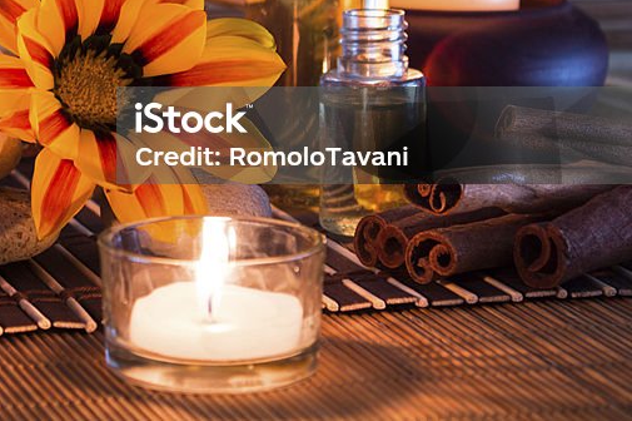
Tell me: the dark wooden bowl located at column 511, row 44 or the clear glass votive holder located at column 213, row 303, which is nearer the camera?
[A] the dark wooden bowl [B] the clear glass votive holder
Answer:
[B]
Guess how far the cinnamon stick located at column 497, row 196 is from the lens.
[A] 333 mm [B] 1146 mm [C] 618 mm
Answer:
[C]
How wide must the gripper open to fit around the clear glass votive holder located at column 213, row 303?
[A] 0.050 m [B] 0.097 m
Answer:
[A]
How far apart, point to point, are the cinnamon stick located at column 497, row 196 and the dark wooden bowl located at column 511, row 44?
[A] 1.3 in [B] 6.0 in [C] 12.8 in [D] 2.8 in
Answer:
[D]
